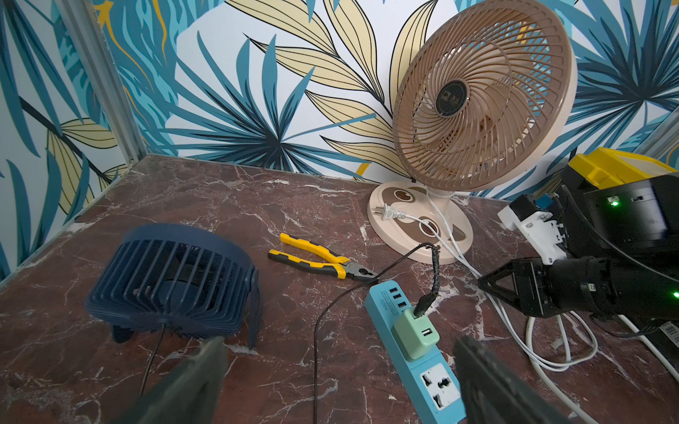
If this image were shown on a transparent display and viewed from its back, is the small navy fan at <172, 286> to the left or right of the green adapter at <415, 332>?
Answer:
right
The arm nudges the green adapter at <415, 332> directly toward the small navy fan at <172, 286>. In which image direction does the green adapter at <415, 332> move, left or right?
Answer:
left
